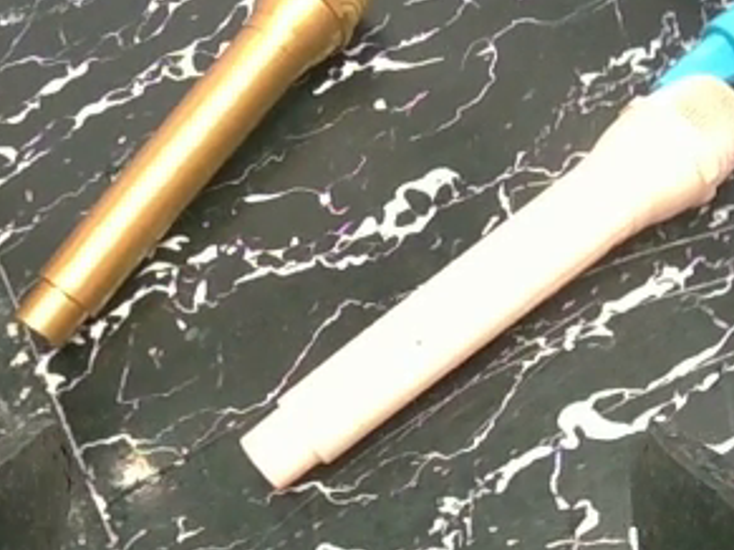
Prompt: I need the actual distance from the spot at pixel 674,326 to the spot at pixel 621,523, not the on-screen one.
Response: ~8.2 cm

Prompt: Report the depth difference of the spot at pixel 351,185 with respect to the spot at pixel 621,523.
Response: The spot at pixel 351,185 is farther by 10.8 cm.

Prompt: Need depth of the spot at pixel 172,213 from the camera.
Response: Estimated at 44.8 cm.

